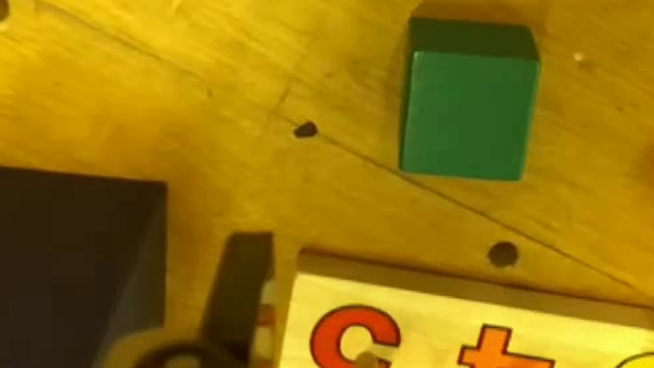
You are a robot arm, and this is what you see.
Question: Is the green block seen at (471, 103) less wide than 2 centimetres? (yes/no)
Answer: No

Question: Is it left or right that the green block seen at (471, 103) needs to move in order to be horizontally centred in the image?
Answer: Left

